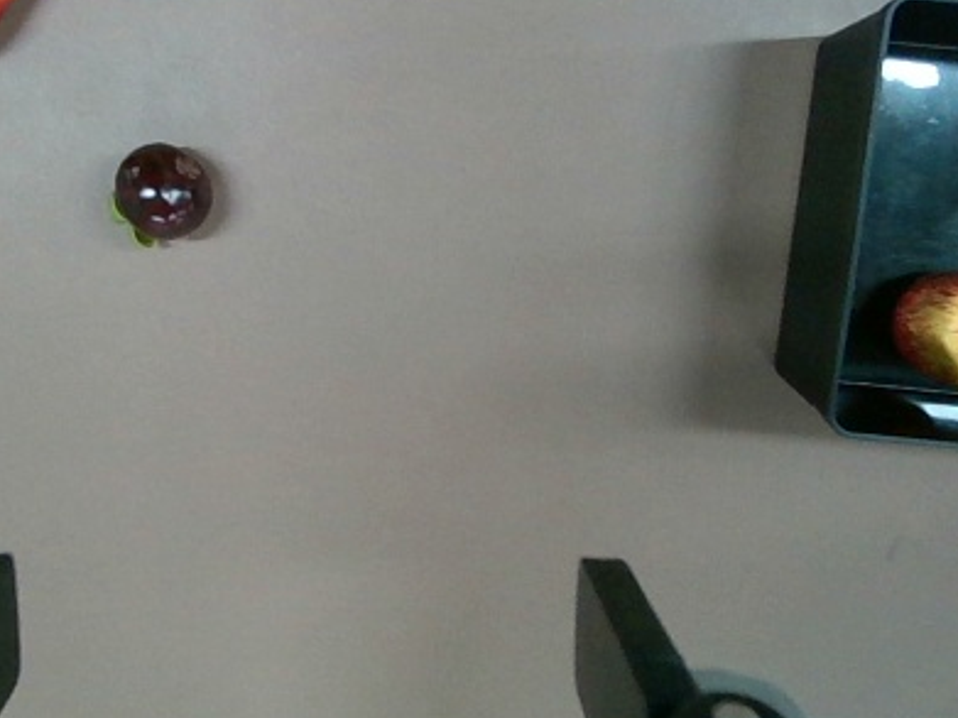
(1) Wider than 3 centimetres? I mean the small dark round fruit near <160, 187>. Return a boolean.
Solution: true
